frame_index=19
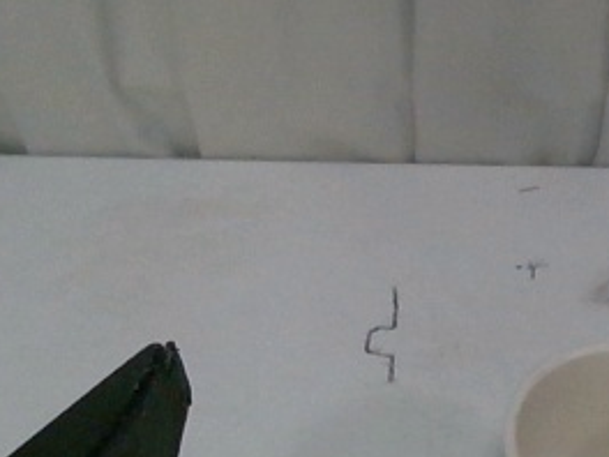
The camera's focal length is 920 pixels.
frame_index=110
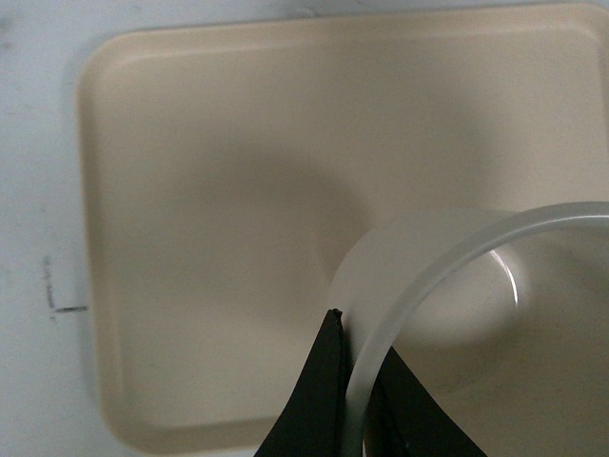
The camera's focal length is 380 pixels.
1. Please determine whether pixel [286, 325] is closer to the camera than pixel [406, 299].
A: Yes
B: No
B
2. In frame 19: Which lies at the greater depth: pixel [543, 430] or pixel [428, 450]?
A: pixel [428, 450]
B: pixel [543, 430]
A
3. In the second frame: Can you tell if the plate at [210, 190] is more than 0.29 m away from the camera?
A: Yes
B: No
B
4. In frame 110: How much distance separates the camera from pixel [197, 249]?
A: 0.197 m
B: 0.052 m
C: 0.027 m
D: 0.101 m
A
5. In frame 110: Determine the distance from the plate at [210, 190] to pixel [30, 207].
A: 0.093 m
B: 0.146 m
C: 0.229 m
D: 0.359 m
A
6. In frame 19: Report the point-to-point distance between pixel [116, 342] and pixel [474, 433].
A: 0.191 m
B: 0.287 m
A
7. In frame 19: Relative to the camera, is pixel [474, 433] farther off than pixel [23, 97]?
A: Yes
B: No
B
